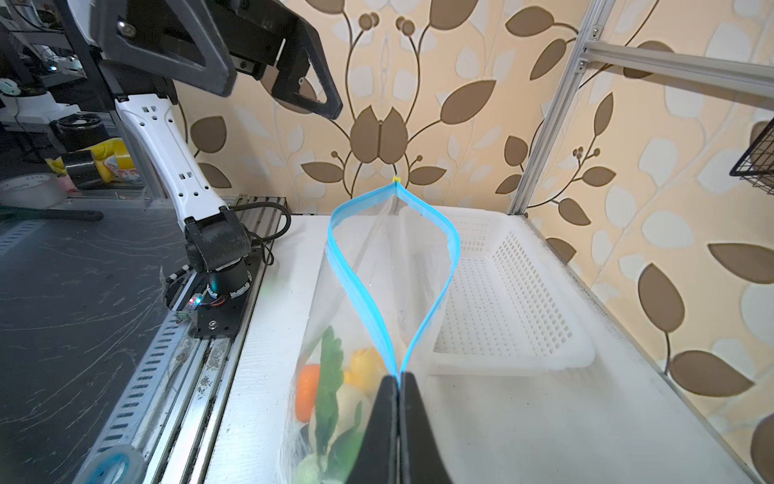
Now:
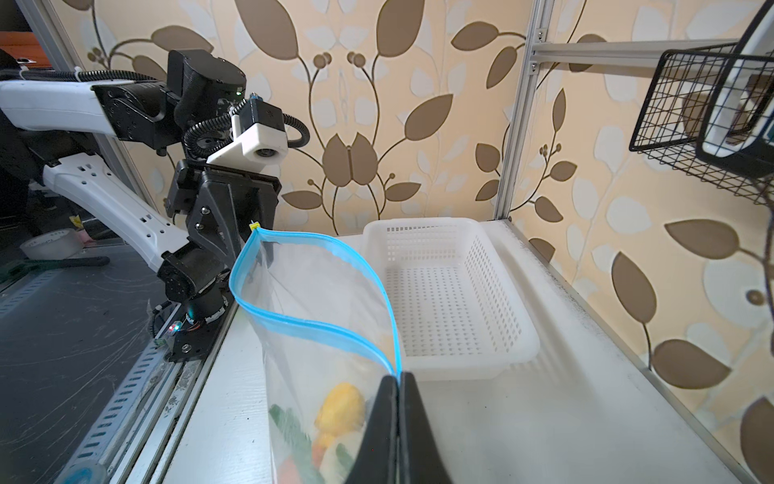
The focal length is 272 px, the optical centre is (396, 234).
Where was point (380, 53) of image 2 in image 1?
[431, 24]
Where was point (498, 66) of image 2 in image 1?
[545, 58]
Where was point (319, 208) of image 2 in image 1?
[339, 183]
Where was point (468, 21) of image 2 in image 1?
[527, 4]
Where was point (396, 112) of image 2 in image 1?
[436, 91]
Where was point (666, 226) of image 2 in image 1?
[710, 246]
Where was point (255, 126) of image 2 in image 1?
moved
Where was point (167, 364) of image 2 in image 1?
[192, 340]
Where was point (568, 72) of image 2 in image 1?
[621, 77]
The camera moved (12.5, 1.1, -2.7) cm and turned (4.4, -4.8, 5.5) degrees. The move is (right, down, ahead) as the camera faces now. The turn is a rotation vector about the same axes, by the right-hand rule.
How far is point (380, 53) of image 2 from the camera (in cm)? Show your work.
In image 1: (431, 24)
Lens distortion: small, but non-square pixels can throw off triangulation
Depth ≈ 63.9 cm
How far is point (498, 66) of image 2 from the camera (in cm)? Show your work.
In image 1: (545, 58)
Lens distortion: small, but non-square pixels can throw off triangulation
Depth ≈ 69.0 cm
